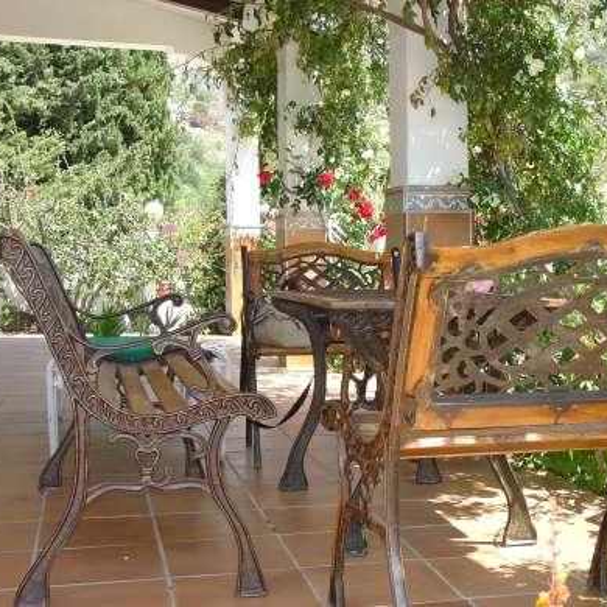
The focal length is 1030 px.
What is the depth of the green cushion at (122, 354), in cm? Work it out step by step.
Edge pixels: (89, 342), (149, 342)
Actual size ≈ 20.2 cm
Size in pixels = 149 - 89 = 60 px
Distance from the camera = focal length × actual size / size in pixels = 1030 × 20.2 / 60 = 346.8 cm
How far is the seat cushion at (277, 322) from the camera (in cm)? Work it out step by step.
Edge pixels: (253, 330), (307, 330)
Actual size ≈ 20.9 cm
Size in pixels = 307 - 253 = 54 px
Distance from the camera = focal length × actual size / size in pixels = 1030 × 20.9 / 54 = 398.6 cm
